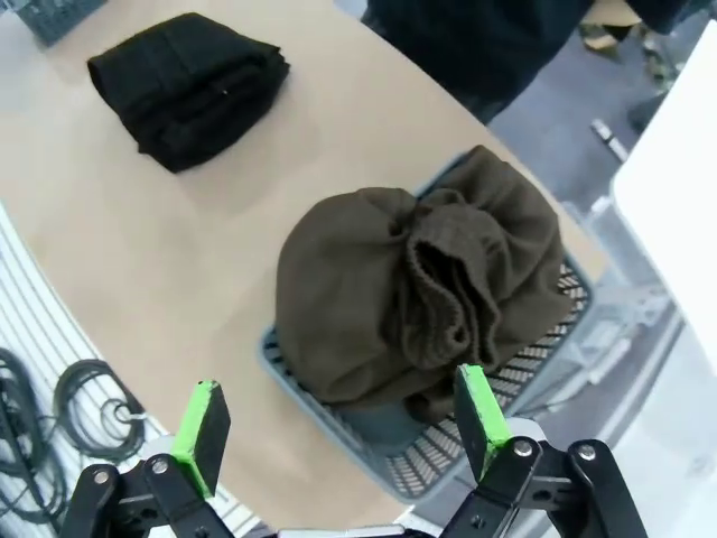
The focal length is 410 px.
(1) Are the camera and the surface at <384, 196> more than 7.9 inches apart? Write 1 for yes and 0 for no.
Solution: 1
(2) Checking: how far is the surface at <225, 306> from my camera right now? [inches] Use a full sentence.
Solution: From where the picture was taken, the surface at <225, 306> is about 18.6 inches away.
(3) Does the surface at <576, 316> sit beyond the 36 inches mark from the camera? Write 1 for yes and 0 for no.
Solution: 0
(4) Could you estimate how much farther the surface at <688, 253> is from the camera than the surface at <201, 254>? [inches] Use a full sentence.
Solution: Along the viewing axis, the surface at <688, 253> lies beyond the surface at <201, 254> by 4.4 inches.
(5) What is the direct line distance between the surface at <247, 319> and the surface at <201, 254>? [inches] Use a full sentence.
Solution: The direct distance between the surface at <247, 319> and the surface at <201, 254> works out to 3.9 inches.
